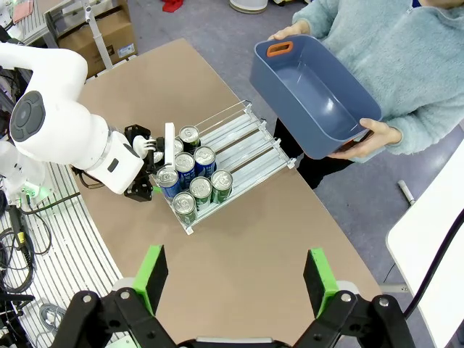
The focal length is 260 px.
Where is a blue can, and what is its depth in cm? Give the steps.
Pixel: (205, 156)
Edges: (195, 162), (214, 162)
Apparent size = 214 − 195 = 19 px
Physical size ≈ 4.7 cm
Depth = focal length × physical size / apparent size = 260 × 4.7 / 19 = 64.3 cm
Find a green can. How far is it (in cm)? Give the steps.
Pixel: (221, 179)
Edges: (212, 186), (231, 186)
Apparent size = 231 − 212 = 19 px
Physical size ≈ 4.3 cm
Depth = focal length × physical size / apparent size = 260 × 4.3 / 19 = 58.8 cm
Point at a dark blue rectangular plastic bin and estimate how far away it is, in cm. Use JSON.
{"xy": [315, 96], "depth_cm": 61.4}
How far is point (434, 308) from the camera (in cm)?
66.8
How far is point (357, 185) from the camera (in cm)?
182.1
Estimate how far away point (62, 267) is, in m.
0.735
